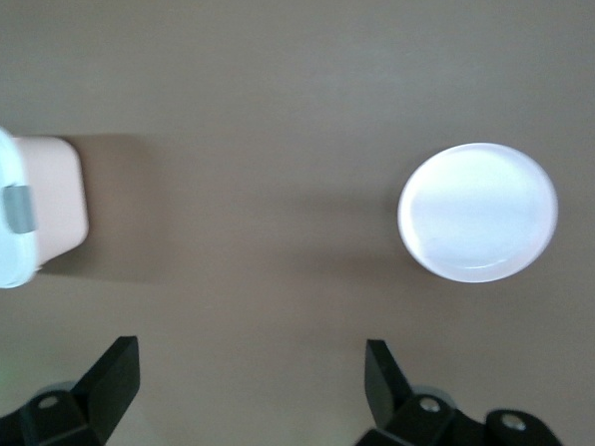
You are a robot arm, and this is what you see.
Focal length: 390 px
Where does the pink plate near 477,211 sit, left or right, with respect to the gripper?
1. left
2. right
2
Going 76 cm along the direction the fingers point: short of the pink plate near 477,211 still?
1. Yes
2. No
2
